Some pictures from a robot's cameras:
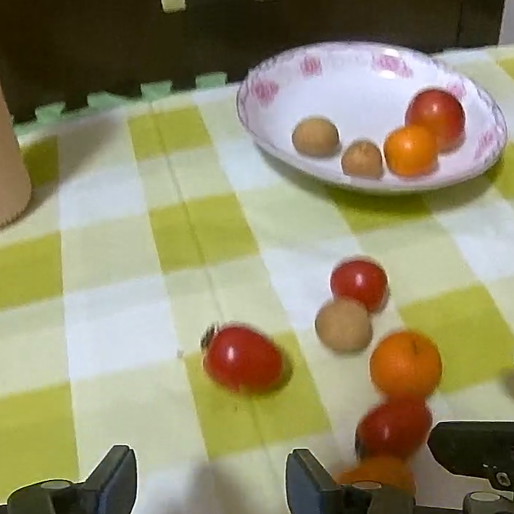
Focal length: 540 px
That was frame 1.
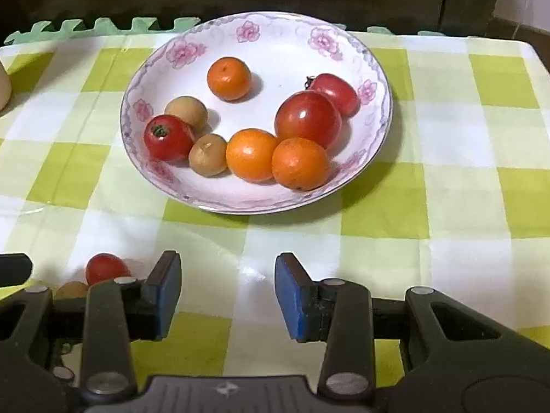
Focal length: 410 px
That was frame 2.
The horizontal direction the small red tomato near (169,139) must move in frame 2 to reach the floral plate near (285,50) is right.
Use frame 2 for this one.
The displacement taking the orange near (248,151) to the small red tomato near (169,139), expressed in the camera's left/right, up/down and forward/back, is 1.9 inches left, 0.3 inches up and 0.3 inches forward.
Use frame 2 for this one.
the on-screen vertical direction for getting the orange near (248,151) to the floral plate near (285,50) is up
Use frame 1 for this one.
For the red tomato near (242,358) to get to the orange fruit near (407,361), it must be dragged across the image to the right.
